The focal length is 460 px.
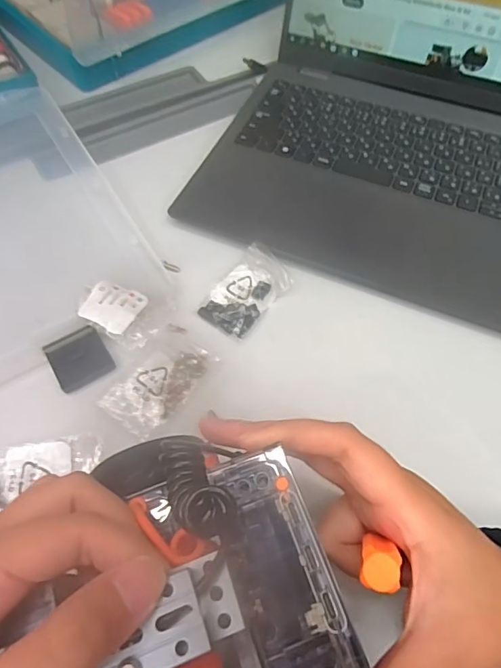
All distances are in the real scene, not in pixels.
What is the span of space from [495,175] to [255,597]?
384 mm

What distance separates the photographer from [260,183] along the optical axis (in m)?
0.399

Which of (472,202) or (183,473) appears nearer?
(183,473)

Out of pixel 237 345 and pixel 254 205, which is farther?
pixel 254 205

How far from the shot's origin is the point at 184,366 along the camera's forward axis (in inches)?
12.55

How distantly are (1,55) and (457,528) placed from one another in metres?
0.546

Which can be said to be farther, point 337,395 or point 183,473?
point 337,395

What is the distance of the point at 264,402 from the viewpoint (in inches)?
12.10

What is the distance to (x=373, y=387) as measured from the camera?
30.7cm

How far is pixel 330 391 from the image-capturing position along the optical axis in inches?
12.19

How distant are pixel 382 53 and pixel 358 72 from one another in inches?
1.07

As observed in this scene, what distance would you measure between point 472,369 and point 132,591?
0.839 feet

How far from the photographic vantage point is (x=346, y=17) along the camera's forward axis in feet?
1.449

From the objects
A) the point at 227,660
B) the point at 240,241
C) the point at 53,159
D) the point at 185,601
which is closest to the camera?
the point at 185,601

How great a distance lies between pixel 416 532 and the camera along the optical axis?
17.7 cm

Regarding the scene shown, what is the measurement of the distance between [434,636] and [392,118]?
1.364 feet

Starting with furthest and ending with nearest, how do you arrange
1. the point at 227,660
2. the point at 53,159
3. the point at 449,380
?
the point at 53,159
the point at 449,380
the point at 227,660

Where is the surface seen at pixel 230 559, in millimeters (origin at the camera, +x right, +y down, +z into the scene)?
(-7, 83, 169)

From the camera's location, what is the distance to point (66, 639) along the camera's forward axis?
120mm

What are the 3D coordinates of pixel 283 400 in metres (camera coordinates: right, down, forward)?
(0.022, 0.044, 0.308)

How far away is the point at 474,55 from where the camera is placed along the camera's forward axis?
422 mm

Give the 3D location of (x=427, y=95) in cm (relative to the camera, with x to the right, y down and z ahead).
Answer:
(17.3, -23.3, 45.2)

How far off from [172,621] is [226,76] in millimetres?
515
